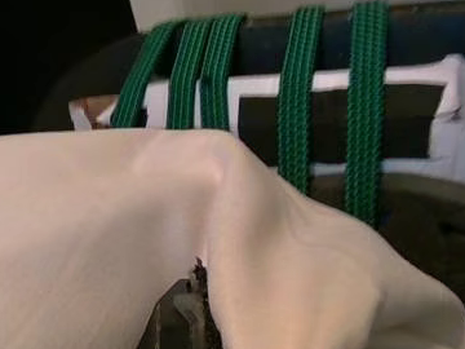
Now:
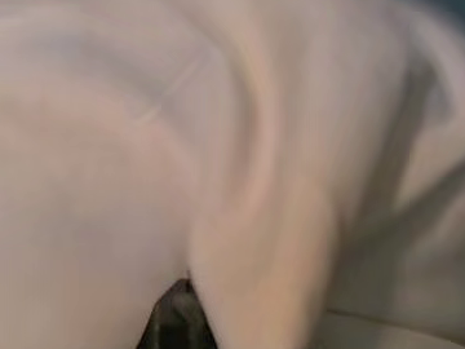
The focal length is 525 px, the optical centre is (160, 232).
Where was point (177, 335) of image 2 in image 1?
on the gripper
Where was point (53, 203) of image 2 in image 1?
out of view
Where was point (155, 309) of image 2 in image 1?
on the gripper
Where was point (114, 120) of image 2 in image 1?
out of view
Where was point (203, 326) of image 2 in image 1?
on the gripper
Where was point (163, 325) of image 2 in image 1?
on the gripper
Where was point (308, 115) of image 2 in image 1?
out of view
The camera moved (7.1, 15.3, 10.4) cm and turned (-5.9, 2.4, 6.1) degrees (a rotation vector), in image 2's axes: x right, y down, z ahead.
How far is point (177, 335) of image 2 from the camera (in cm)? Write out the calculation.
Same point in image 1: it moves with the camera, so can't triangulate
Estimated depth ≈ 7.7 cm
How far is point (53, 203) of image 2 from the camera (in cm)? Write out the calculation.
Same point in image 1: out of view, so can't triangulate
Estimated depth ≈ 11.3 cm
